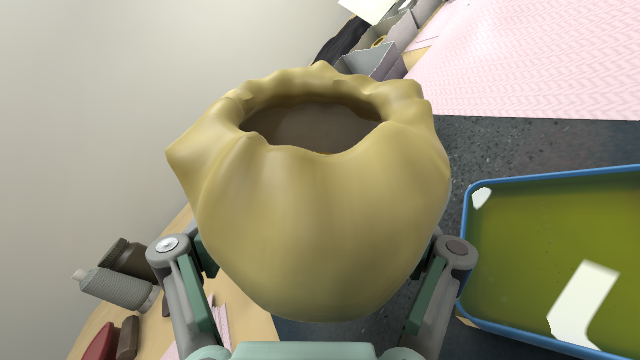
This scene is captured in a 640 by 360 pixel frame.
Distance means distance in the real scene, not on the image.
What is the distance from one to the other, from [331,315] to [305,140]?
0.356 feet

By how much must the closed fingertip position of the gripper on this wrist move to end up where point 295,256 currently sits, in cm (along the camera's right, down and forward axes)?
(-0.2, 0.2, -8.3)

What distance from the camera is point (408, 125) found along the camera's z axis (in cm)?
8.0

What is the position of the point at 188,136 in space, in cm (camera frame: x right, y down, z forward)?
(-4.1, -1.4, 7.6)

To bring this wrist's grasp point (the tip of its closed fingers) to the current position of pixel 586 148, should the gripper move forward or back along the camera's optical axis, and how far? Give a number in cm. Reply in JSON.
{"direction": "forward", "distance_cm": 1.9}

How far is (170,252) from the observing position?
0.09 m

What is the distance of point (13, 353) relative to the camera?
2.902 feet

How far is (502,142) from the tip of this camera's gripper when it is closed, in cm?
16.9

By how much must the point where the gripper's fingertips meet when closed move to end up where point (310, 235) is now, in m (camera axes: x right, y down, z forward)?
(0.001, -0.003, -0.083)

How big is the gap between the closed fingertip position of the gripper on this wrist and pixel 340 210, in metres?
0.08

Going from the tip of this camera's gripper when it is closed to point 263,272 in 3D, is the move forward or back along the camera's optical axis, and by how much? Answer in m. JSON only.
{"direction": "back", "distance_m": 0.078}

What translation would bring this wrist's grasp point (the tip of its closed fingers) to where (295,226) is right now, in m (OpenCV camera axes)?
(-0.003, -0.004, -0.082)

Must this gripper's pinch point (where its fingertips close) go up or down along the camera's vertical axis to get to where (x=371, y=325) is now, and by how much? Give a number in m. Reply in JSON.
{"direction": "down", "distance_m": 0.092}

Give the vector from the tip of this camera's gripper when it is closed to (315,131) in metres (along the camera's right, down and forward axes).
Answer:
(0.000, -0.044, 0.010)

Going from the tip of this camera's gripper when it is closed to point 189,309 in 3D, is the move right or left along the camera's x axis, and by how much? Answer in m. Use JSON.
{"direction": "left", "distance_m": 0.036}

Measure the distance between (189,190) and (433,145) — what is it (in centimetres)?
7.3

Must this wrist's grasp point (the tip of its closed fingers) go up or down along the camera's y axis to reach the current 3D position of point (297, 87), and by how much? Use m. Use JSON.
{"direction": "up", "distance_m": 0.059}

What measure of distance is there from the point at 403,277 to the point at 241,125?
95 mm

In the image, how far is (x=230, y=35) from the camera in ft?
3.05

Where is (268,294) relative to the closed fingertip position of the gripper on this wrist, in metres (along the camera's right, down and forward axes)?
(-0.009, 0.013, -0.078)
